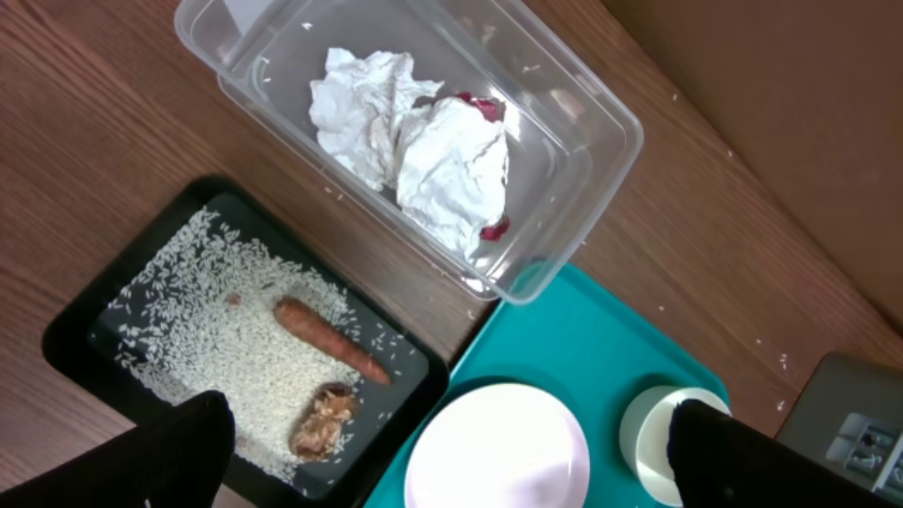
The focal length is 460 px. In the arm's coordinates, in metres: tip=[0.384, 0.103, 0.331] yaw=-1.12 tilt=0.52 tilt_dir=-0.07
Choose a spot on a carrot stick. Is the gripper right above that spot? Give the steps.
Carrot stick: pixel (299, 318)
Where the gripper would land: (351, 289)
Offset right in the picture ~ -0.044 m
Offset up in the picture ~ -0.022 m
Picture right, in the arm's axes = (cos(yaw), sin(yaw)) = (cos(-1.12), sin(-1.12)) = (0.436, -0.900)
Picture up, in the arm's axes = (-sin(yaw), cos(yaw)) = (0.900, 0.436)
Move = offset right * picture right + offset up * picture up = -0.044 * (0.436, -0.900) + (-0.022) * (0.900, 0.436) = (-0.039, 0.030) m
Target = tip + move = (0.384, 0.103) + (-0.039, 0.030) = (0.345, 0.133) m
Length of the move = sqrt((-0.039)**2 + 0.030**2) = 0.049 m
Lined up (within 0.02 m)? 0.049 >= 0.02, so no
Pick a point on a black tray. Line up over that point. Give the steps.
Black tray: pixel (79, 336)
Where the gripper would land: (351, 289)
Offset right in the picture ~ -0.214 m
Offset up in the picture ~ -0.035 m
Picture right, in the arm's axes = (cos(yaw), sin(yaw)) = (cos(-1.12), sin(-1.12)) = (0.436, -0.900)
Picture up, in the arm's axes = (-sin(yaw), cos(yaw)) = (0.900, 0.436)
Move = offset right * picture right + offset up * picture up = -0.214 * (0.436, -0.900) + (-0.035) * (0.900, 0.436) = (-0.125, 0.177) m
Target = tip + move = (0.384, 0.103) + (-0.125, 0.177) = (0.259, 0.280) m
Length of the move = sqrt((-0.125)**2 + 0.177**2) = 0.217 m
Lined up before the move (within 0.02 m)? 0.217 >= 0.02, so no
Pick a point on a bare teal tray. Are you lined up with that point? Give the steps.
Bare teal tray: pixel (572, 345)
Where the gripper would land: (351, 289)
Offset right in the picture ~ 0.222 m
Offset up in the picture ~ -0.060 m
Picture right, in the arm's axes = (cos(yaw), sin(yaw)) = (cos(-1.12), sin(-1.12)) = (0.436, -0.900)
Picture up, in the arm's axes = (-sin(yaw), cos(yaw)) = (0.900, 0.436)
Move = offset right * picture right + offset up * picture up = 0.222 * (0.436, -0.900) + (-0.060) * (0.900, 0.436) = (0.043, -0.226) m
Target = tip + move = (0.384, 0.103) + (0.043, -0.226) = (0.427, -0.123) m
Length of the move = sqrt(0.043**2 + (-0.226)**2) = 0.230 m
Lined up (within 0.02 m)? 0.230 >= 0.02, so no
